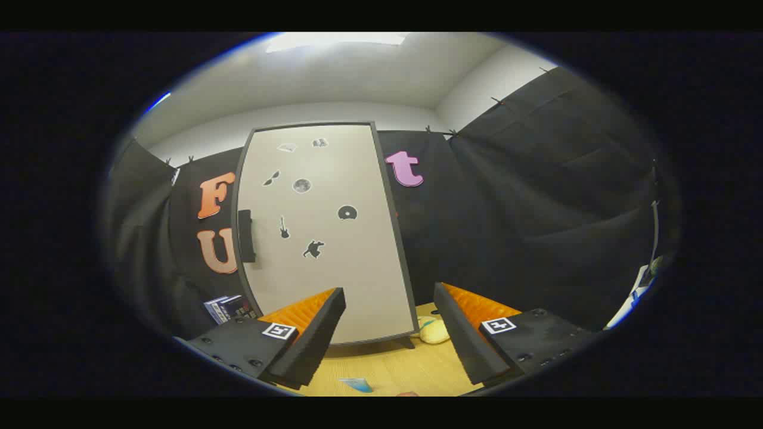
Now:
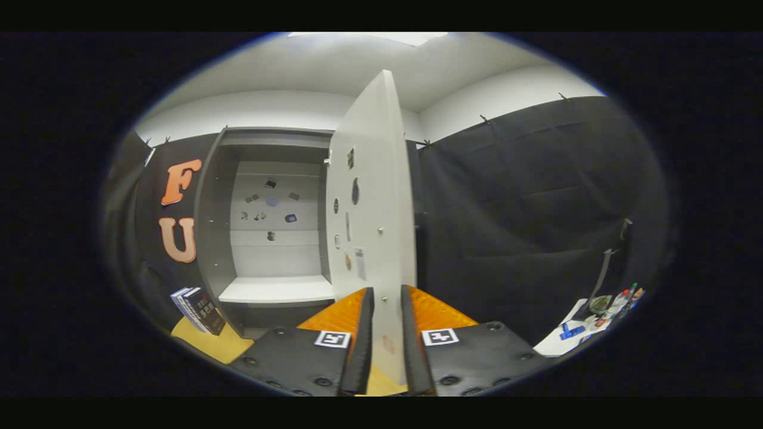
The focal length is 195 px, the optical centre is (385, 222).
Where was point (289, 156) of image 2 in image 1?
hidden
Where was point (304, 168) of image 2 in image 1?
hidden
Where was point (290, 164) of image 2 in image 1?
hidden
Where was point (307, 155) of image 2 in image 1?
hidden
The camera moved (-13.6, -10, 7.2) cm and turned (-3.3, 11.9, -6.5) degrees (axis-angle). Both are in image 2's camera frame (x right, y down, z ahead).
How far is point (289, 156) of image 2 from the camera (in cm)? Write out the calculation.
In image 1: hidden, so can't triangulate
Depth ≈ 68.6 cm
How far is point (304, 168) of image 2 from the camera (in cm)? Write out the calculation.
In image 1: hidden, so can't triangulate
Depth ≈ 81.0 cm
